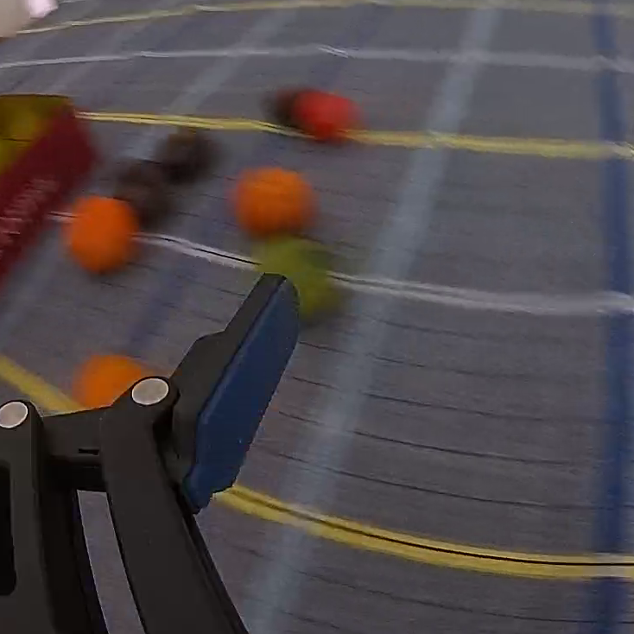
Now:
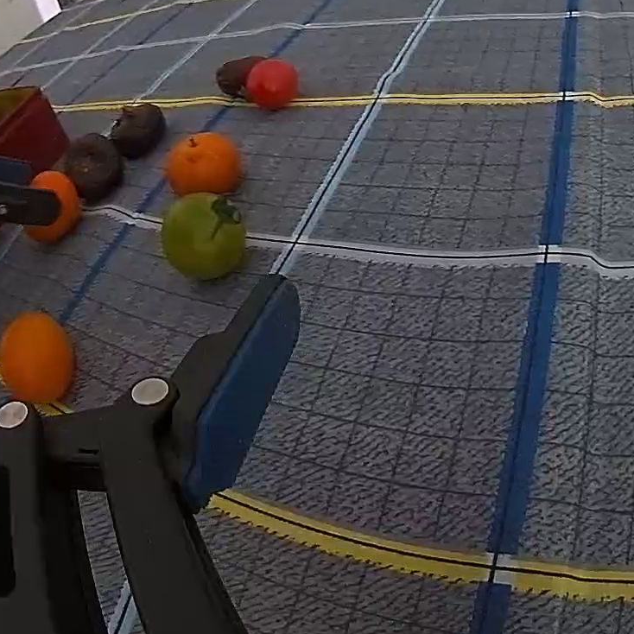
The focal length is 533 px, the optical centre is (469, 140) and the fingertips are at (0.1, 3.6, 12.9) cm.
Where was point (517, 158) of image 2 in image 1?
[577, 208]
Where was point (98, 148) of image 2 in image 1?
[146, 173]
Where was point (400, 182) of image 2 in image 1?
[472, 227]
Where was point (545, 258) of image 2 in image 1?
[616, 304]
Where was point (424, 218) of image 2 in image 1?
[502, 263]
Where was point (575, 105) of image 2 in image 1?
[622, 159]
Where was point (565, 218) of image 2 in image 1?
[628, 267]
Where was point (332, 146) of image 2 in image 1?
[397, 186]
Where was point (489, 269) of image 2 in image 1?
[570, 315]
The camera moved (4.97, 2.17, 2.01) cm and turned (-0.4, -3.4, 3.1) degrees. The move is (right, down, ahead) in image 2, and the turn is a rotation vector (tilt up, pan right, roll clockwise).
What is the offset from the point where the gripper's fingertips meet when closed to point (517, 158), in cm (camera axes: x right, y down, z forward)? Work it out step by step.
In image 1: (577, 208)
Lens distortion: small
Without the rotation = (577, 208) rotated by (0.4, 3.4, -3.1) degrees = (614, 198)
Shift in x = 614 − 517 = 97 px
Pixels from centre = 614 − 469 = 145 px
Depth = (focal length × move right − pixels from centre × move ahead) / shift = (533 × 4.97 − 145 × 2.01) / 97 = (2649.01 − 291.45) / 97 = 2357.56 / 97 = 24.3 cm
Right of the camera = (x − centre x) × depth / focal length = (517 − 469) × 24.3 / 533 = 2.2 cm
Down from the camera = (y − centre y) × depth / focal length = (158 − 140) × 24.3 / 533 = 0.8 cm
From the fingertips = (right, down, depth) − fingertips = (2.2, 0.8, 24.3) − (0.1, 3.6, 12.9) = (2.1, -2.8, 11.4) cm
If I closed now, would that point be between the fingertips? no
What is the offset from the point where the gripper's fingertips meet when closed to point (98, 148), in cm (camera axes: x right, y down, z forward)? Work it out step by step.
In image 1: (146, 173)
Lens distortion: too large to triangulate
Estimated depth ≈ 25.3 cm
Right of the camera ≈ -21.5 cm
Down from the camera ≈ 0.4 cm
From the fingertips = (right, down, depth) − fingertips = (-21.5, 0.4, 25.3) − (0.1, 3.6, 12.9) = (-21.6, -3.2, 12.4) cm
If I closed now, would that point be between the fingertips? no
